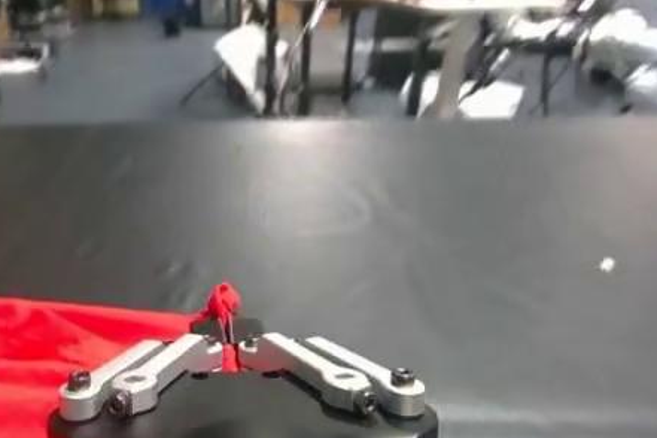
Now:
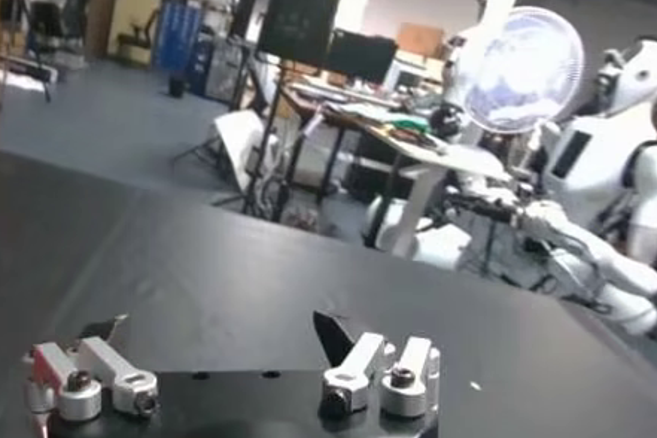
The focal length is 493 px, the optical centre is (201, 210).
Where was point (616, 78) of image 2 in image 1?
out of view
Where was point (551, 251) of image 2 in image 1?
[630, 73]
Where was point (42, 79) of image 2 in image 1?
[34, 58]
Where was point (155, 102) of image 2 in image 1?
[154, 47]
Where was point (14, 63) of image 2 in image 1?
[2, 49]
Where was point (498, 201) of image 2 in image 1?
[551, 36]
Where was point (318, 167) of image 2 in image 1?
[336, 66]
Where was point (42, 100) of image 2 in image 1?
[38, 79]
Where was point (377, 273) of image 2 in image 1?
[417, 144]
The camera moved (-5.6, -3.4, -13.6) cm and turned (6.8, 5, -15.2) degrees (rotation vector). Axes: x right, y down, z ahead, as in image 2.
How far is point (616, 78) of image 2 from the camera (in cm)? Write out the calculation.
Match in image 1: out of view, so can't triangulate
Depth by eye ≈ 151.3 cm
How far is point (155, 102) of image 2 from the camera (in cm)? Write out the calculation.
Match in image 1: (154, 47)
Lens distortion: small
Without the rotation = (154, 47) rotated by (-6.8, -5, 15.2) degrees = (149, 96)
Disparity in x = 149 − 155 = -6 px, too small to triangulate
Depth by eye ≈ 525.8 cm
